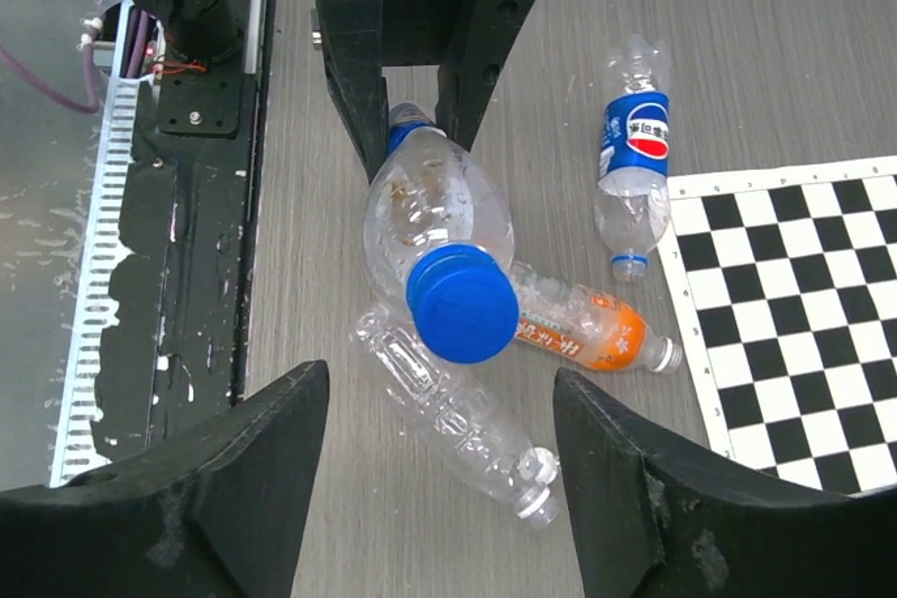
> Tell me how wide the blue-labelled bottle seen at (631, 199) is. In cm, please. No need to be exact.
6 centimeters
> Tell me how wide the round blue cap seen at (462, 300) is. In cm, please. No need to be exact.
3 centimeters
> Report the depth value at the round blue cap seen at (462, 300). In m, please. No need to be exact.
0.16 meters
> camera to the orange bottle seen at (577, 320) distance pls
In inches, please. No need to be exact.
17 inches
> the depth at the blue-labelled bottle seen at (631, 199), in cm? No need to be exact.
48 centimeters
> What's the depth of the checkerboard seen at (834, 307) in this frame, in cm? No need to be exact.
54 centimeters
